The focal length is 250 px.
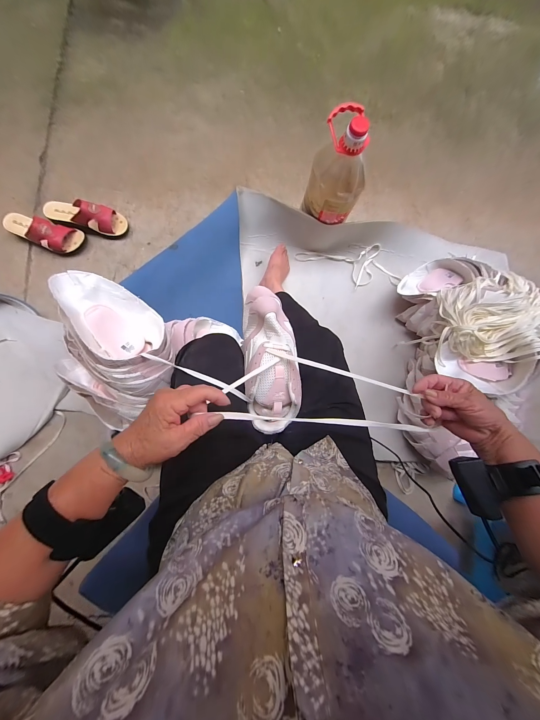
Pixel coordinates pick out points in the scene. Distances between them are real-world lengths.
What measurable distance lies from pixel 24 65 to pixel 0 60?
67 millimetres

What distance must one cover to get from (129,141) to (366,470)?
122.9cm

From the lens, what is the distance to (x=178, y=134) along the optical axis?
864 mm

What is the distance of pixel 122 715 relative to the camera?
130 mm

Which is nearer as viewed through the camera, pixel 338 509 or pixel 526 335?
pixel 338 509

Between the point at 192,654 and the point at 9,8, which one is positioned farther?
the point at 9,8

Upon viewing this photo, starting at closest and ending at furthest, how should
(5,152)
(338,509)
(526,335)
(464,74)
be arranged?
(338,509) → (526,335) → (5,152) → (464,74)

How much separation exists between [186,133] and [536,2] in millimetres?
1597

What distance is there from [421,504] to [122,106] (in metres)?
1.655

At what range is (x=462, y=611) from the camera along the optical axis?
187mm

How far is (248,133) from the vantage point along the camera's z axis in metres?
0.905

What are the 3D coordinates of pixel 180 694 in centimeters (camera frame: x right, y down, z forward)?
(-5.0, 18.9, 13.9)

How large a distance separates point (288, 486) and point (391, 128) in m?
1.344

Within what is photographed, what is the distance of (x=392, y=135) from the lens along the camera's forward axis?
3.209 ft

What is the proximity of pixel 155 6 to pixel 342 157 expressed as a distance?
1081mm

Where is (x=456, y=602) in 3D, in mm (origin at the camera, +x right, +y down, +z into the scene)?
(144, 189, 192)

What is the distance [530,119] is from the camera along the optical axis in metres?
0.955

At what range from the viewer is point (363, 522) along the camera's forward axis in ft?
0.769

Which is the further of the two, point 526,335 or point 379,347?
point 379,347

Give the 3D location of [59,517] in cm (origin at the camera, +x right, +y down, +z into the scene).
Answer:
(-18.7, 14.1, 22.1)

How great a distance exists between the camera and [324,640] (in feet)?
0.535

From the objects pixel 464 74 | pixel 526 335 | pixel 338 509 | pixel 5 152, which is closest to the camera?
pixel 338 509

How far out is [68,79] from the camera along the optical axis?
0.855 meters
